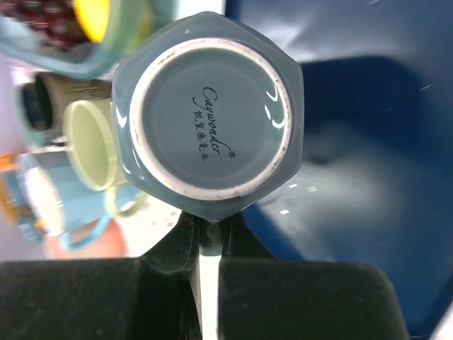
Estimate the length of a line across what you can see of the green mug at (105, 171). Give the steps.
Real size: about 12.7 cm
Opposite edges: (78, 100), (124, 217)
Size in the image = sqrt((124 - 78)^2 + (217 - 100)^2) = 126 px
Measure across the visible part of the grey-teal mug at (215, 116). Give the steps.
Real size: about 6.3 cm
Opposite edges: (114, 116), (303, 116)
Size in the image = 303 - 114 = 189 px
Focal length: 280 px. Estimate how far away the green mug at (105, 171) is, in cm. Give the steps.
Depth = focal length * real size / size in the image = 280 * 12.7 / 126 = 28.2 cm
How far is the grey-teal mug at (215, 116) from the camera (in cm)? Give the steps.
Depth = focal length * real size / size in the image = 280 * 6.3 / 189 = 9.3 cm
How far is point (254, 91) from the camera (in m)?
0.094
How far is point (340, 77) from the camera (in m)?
0.198
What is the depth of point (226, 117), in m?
0.095
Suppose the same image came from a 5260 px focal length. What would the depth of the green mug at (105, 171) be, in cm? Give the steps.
Depth = focal length * real size / size in the image = 5260 * 12.7 / 126 = 530.2 cm
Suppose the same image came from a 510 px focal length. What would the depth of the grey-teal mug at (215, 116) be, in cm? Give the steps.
Depth = focal length * real size / size in the image = 510 * 6.3 / 189 = 17.0 cm
